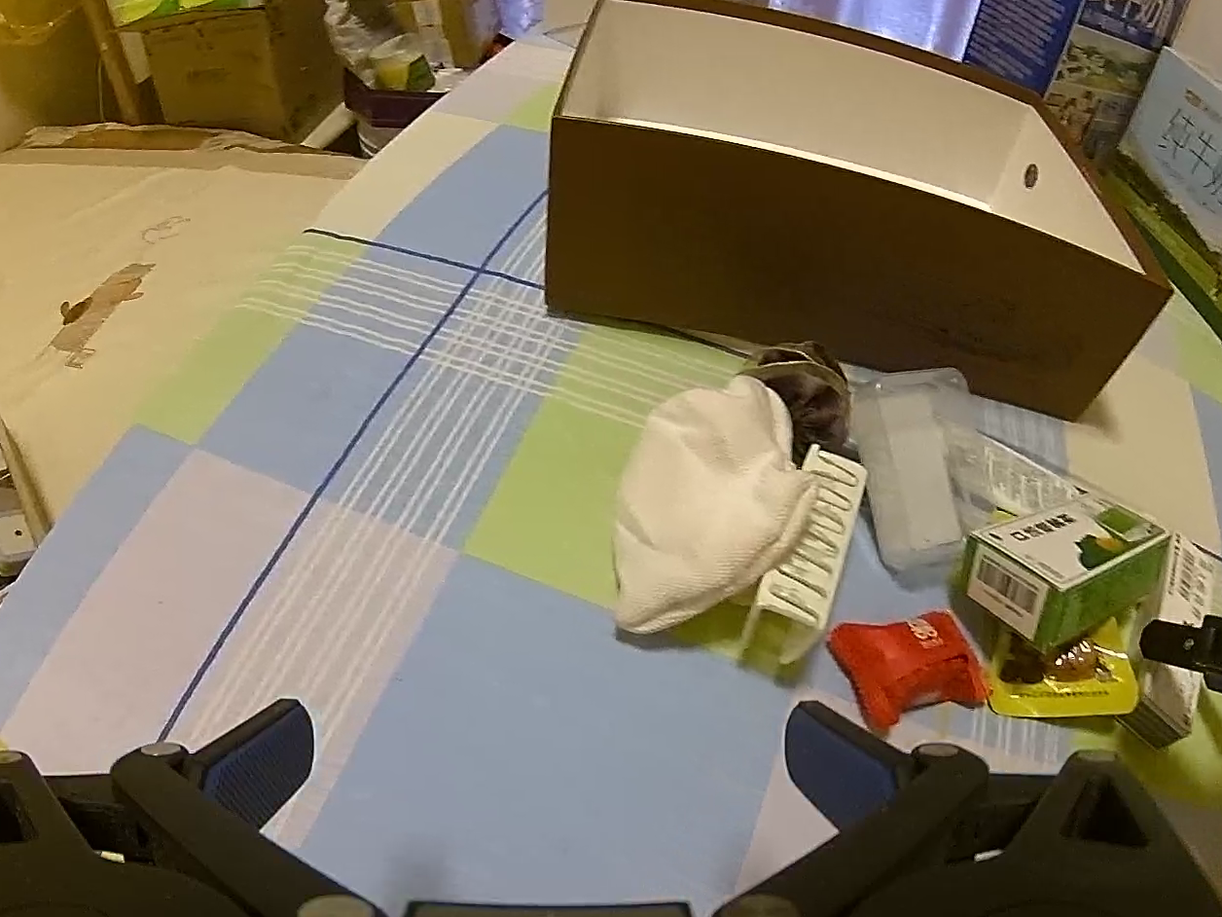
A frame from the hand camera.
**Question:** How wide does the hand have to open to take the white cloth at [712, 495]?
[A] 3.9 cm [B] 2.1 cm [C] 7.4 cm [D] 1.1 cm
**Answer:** C

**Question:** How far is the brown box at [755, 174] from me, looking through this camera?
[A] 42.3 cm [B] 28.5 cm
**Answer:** B

